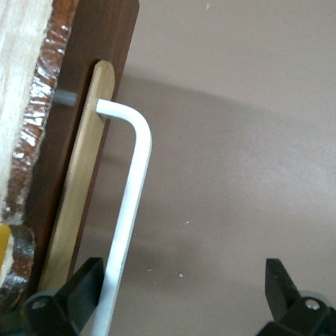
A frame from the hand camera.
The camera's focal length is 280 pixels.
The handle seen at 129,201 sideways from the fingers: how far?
26 millimeters to the left
